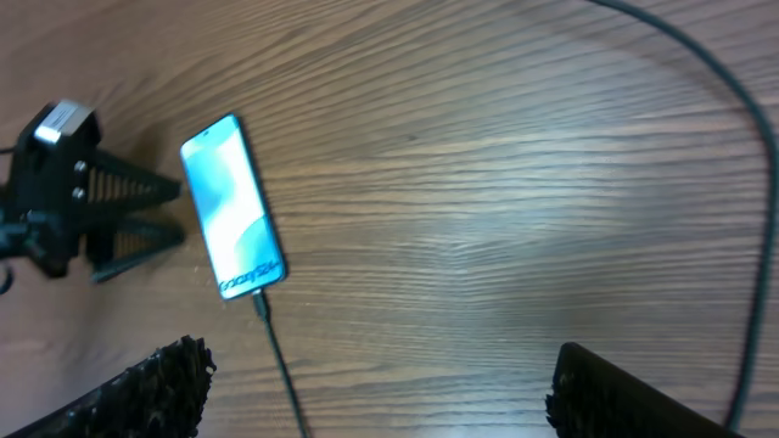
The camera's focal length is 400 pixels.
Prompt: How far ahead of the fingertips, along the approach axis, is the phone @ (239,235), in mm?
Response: 240mm or so.

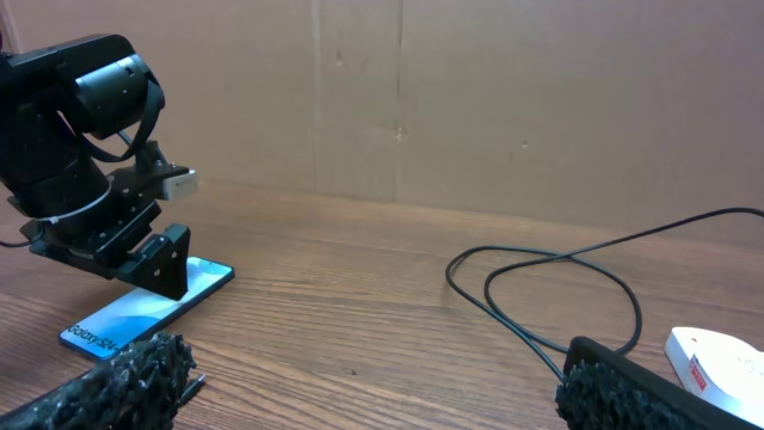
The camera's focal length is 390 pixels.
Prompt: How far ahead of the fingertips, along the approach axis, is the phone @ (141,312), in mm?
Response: 235mm or so.

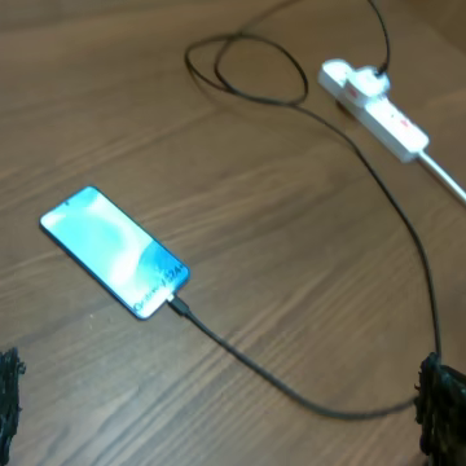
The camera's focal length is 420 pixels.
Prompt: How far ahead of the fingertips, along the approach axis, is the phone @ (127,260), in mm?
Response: 312mm or so.

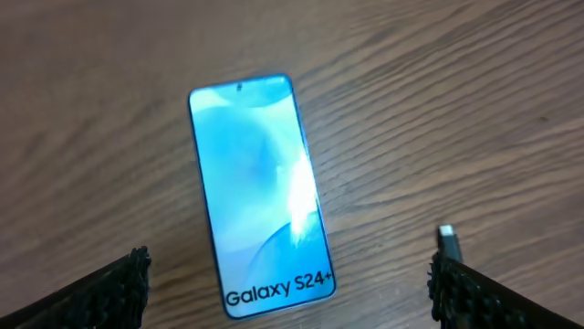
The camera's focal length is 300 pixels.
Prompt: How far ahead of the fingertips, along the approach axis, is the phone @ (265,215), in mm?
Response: 94mm or so.

